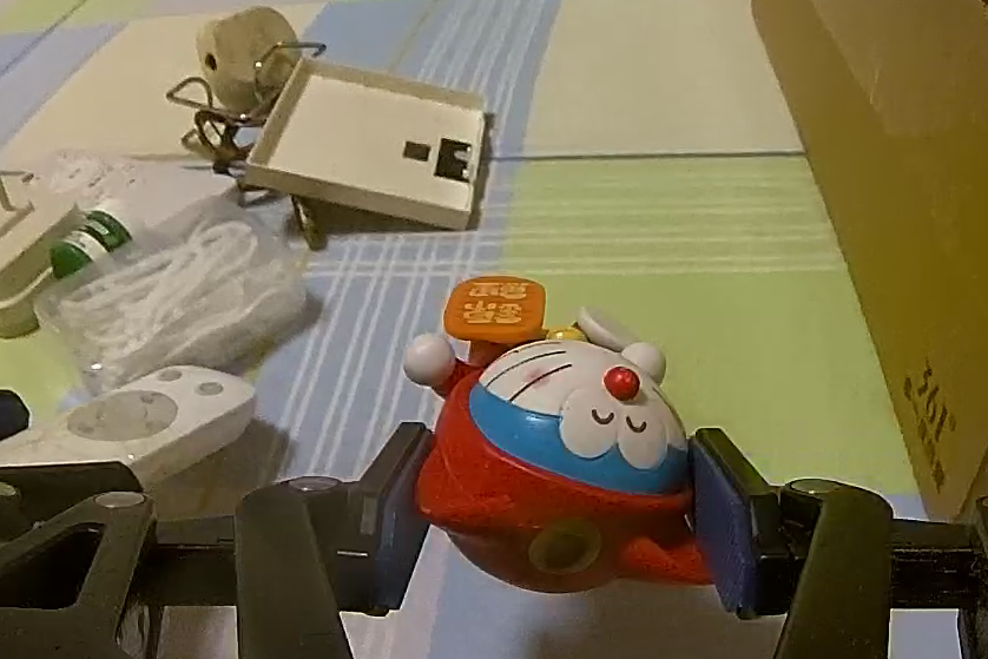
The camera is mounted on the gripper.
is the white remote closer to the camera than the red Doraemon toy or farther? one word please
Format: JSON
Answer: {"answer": "farther"}
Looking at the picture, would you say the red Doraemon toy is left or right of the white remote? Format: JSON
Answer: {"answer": "right"}
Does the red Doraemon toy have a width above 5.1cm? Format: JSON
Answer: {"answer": false}
